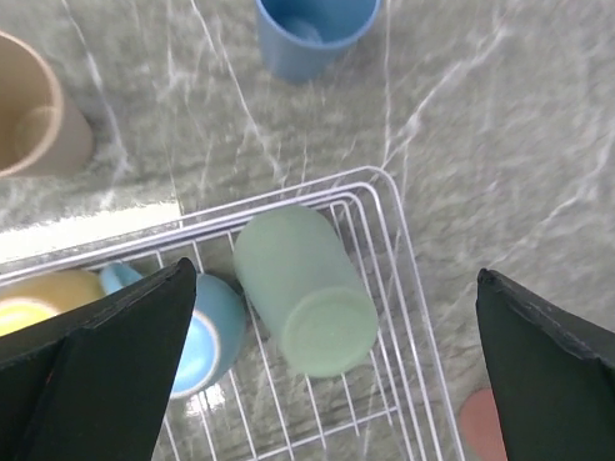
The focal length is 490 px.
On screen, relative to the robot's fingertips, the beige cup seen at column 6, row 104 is higher.
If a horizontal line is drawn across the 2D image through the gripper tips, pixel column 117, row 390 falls below it.
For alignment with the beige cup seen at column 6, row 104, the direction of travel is left.
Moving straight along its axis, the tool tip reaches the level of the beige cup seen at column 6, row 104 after 20.7 centimetres.
